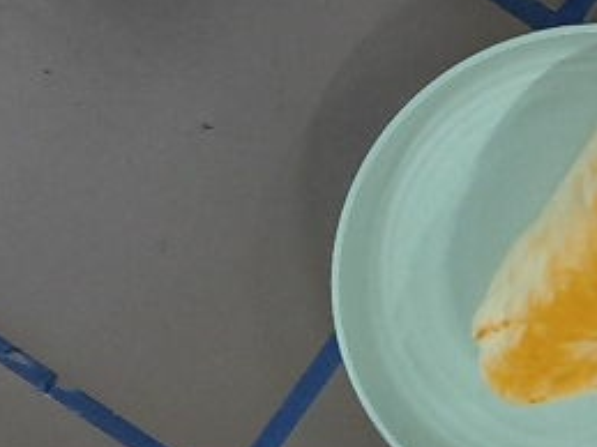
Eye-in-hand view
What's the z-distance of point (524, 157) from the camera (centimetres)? Somewhere near 40.0 centimetres.
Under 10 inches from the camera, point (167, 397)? nope
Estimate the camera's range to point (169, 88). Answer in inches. Roughly 16.8 inches.
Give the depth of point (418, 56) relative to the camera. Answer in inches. Roughly 15.9 inches from the viewpoint.
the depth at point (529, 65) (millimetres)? Close to 385 millimetres.
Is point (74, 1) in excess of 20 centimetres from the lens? yep
